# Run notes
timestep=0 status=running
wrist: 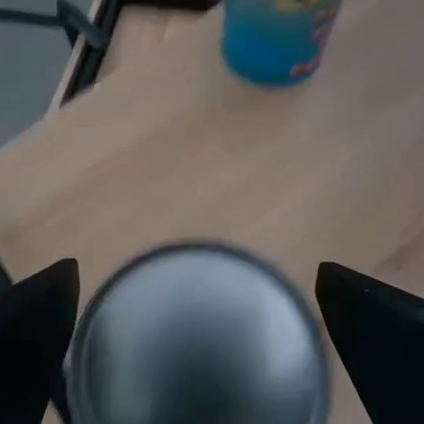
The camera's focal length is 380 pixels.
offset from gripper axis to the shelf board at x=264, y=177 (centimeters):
right: 4.1, up: 0.3
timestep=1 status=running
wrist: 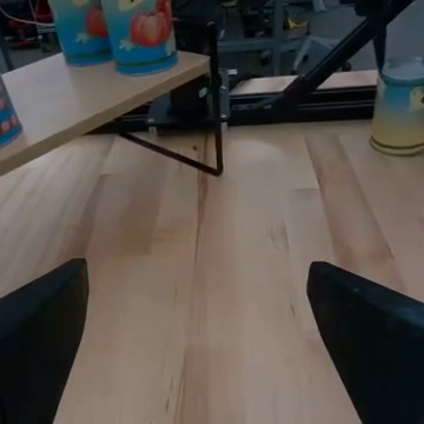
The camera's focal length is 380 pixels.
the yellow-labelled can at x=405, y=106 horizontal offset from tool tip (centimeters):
right: 25.9
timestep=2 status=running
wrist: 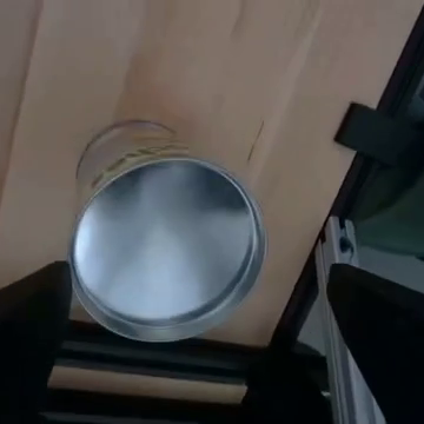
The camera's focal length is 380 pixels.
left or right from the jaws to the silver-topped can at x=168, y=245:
left
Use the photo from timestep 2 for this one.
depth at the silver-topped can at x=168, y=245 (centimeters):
12.8
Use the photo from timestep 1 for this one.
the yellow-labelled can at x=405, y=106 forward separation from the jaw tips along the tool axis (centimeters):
35.9
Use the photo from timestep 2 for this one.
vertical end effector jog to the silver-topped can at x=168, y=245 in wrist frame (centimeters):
up: 0.2
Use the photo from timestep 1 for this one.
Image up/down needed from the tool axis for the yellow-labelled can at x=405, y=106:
up
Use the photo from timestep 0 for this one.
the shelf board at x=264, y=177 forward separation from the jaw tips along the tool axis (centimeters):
11.2
